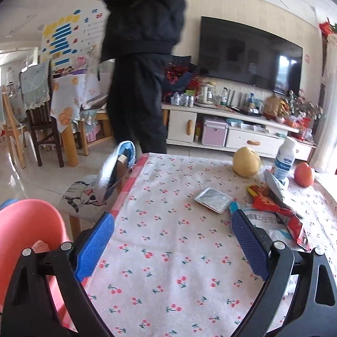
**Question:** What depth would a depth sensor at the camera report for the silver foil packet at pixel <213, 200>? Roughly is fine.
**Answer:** approx. 31 cm

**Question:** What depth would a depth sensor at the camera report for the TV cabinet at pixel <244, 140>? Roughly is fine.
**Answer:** approx. 139 cm

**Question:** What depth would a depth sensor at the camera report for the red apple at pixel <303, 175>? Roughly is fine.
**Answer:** approx. 36 cm

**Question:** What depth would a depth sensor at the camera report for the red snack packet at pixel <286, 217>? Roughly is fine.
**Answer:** approx. 24 cm

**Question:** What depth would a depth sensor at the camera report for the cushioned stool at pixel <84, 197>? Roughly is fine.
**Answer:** approx. 57 cm

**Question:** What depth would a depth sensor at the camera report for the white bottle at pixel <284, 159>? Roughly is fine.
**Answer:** approx. 34 cm

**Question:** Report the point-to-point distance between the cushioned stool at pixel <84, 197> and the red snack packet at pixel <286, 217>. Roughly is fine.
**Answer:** approx. 66 cm

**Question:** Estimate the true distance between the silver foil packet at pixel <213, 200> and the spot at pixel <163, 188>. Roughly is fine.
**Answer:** approx. 11 cm

